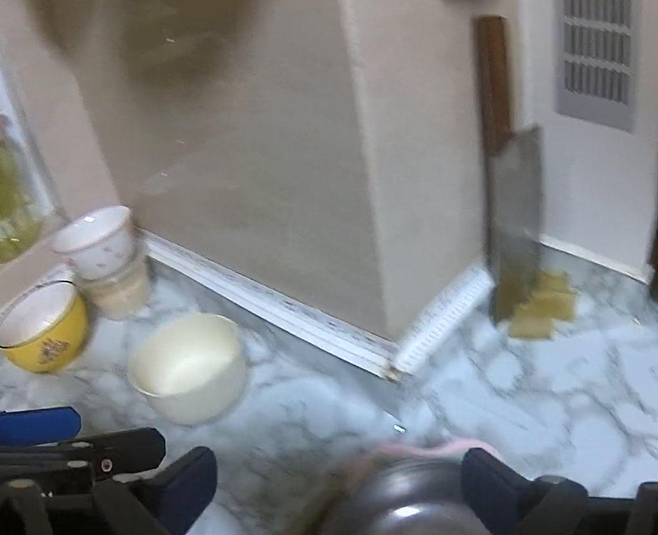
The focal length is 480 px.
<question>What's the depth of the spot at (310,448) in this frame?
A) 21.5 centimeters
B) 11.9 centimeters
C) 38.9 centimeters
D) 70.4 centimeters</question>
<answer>C) 38.9 centimeters</answer>
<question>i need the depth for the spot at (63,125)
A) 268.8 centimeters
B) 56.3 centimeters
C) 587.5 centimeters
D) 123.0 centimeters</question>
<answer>B) 56.3 centimeters</answer>
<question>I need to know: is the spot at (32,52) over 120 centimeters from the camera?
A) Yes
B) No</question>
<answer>B) No</answer>
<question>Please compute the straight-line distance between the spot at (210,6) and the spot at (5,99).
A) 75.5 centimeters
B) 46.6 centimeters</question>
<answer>B) 46.6 centimeters</answer>
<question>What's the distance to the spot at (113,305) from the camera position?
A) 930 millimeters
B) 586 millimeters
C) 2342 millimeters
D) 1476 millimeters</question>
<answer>B) 586 millimeters</answer>
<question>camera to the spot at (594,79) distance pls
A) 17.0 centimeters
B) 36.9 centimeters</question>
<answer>B) 36.9 centimeters</answer>
